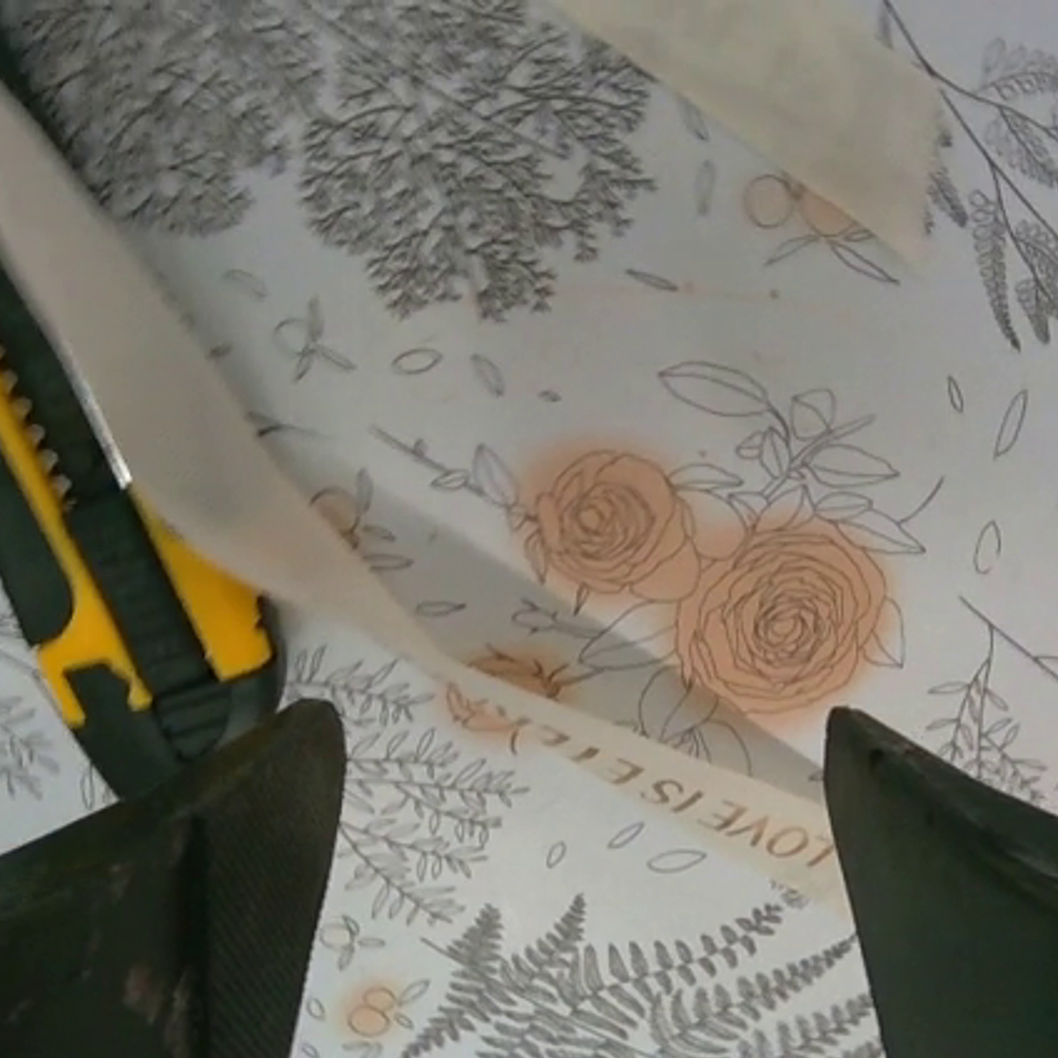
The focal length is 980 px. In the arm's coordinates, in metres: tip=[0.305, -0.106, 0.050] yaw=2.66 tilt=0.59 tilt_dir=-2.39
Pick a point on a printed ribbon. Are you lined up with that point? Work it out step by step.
Printed ribbon: pixel (662, 782)
Spot straight below the gripper: (536, 635)
Gap right in the image ≈ 0.026 m
Gap up in the image ≈ -0.035 m
Image right, in the arm's axes = (cos(yaw), sin(yaw)) = (cos(2.66), sin(2.66)) = (-0.886, 0.463)
Image up, in the arm's axes = (-sin(yaw), cos(yaw)) = (-0.463, -0.886)
Move = gap right × image right + gap up × image up = 0.026 × (-0.886, 0.463) + (-0.035) × (-0.463, -0.886) = (-0.007, 0.043) m
New position = tip + move = (0.305, -0.106) + (-0.007, 0.043) = (0.298, -0.063) m
Length of the move = √((-0.007)² + 0.043²) = 0.044 m
Lined up (within 0.02 m)? 0.044 ≥ 0.02, so no
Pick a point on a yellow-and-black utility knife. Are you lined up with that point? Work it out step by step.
Yellow-and-black utility knife: pixel (8, 425)
Spot straight below the gripper: (536, 635)
Gap right in the image ≈ -0.081 m
Gap up in the image ≈ 0.045 m
Image right, in the arm's axes = (cos(yaw), sin(yaw)) = (cos(2.66), sin(2.66)) = (-0.886, 0.463)
Image up, in the arm's axes = (-sin(yaw), cos(yaw)) = (-0.463, -0.886)
Move = gap right × image right + gap up × image up = -0.081 × (-0.886, 0.463) + 0.045 × (-0.463, -0.886) = (0.051, -0.077) m
New position = tip + move = (0.305, -0.106) + (0.051, -0.077) = (0.356, -0.183) m
Length of the move = √(0.051² + (-0.077)²) = 0.092 m
Lined up (within 0.02 m)? 0.092 ≥ 0.02, so no
